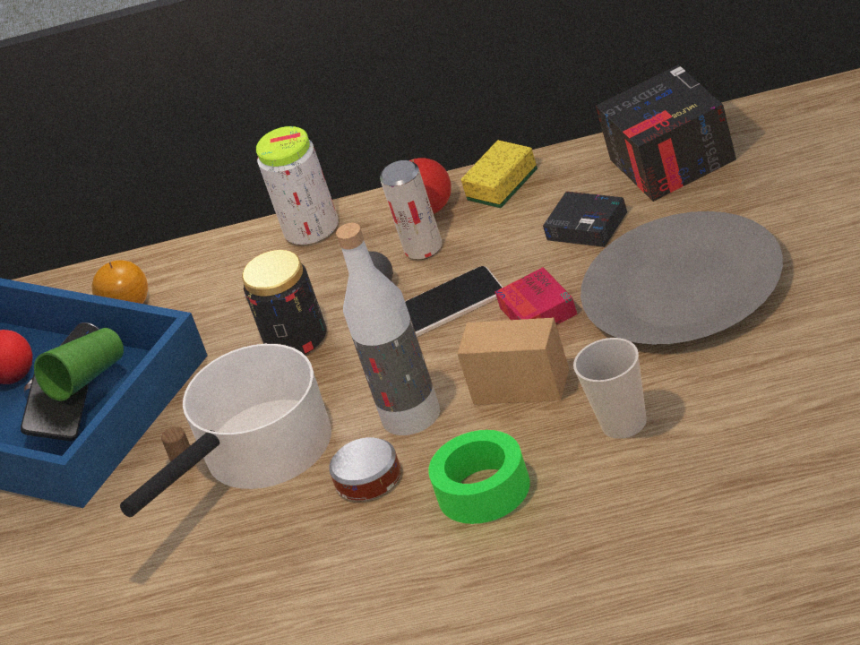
> please estimate depth for the bottle seen at x=385, y=341
(Unit: cm) Return JSON.
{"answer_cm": 398}
> How long would a straight line from the sponge seen at x=499, y=174 to the plate seen at x=682, y=278 be (cm)? Return JSON.
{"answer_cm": 35}
> What's the length of the vector from point x=98, y=485 to the box seen at x=585, y=219 (cm)? Return JSON.
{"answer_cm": 73}
> The plate seen at x=682, y=278 is how far from the camera (cm)? Return JSON.
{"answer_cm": 417}
> Tell me the distance from the viewpoint to the sponge seen at x=499, y=174. (Unit: cm) Return JSON.
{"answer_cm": 439}
> What distance is the box seen at x=585, y=219 from the camera at (cm)? Return JSON.
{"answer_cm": 428}
> What's the depth of point x=381, y=277 in this frame (cm)? Return JSON.
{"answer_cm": 396}
> What distance is there between the bottle seen at x=385, y=341 and point x=781, y=629 (cm)? Return JSON.
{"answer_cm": 64}
